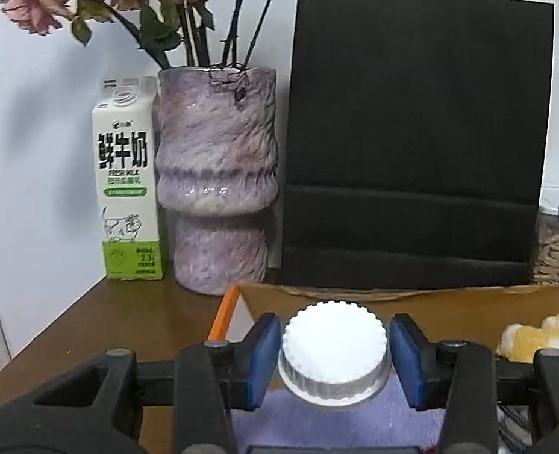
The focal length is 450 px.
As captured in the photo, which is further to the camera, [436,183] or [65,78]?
[65,78]

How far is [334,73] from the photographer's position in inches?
16.20

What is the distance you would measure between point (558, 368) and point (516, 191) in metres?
0.367

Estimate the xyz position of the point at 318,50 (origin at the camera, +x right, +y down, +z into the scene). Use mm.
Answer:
(35, -169, 408)

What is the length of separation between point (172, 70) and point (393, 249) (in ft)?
0.943

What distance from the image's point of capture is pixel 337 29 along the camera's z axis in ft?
1.314

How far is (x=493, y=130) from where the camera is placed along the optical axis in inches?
15.37

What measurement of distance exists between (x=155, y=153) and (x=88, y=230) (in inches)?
9.14

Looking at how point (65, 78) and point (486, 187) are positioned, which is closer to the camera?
point (486, 187)

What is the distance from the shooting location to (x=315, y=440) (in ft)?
0.743

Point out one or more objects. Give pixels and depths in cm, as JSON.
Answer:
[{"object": "white ribbed cap", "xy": [335, 362], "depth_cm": 13.6}, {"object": "open box", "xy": [461, 300], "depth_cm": 34.7}]

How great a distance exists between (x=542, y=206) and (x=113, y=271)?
494mm

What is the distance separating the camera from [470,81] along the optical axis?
1.263ft

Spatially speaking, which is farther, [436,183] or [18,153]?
[18,153]

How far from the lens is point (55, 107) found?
0.599m

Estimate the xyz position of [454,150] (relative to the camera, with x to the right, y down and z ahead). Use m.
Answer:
(0.168, -0.074, 0.407)

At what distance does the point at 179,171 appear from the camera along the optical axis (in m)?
0.446

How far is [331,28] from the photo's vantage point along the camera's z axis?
401mm
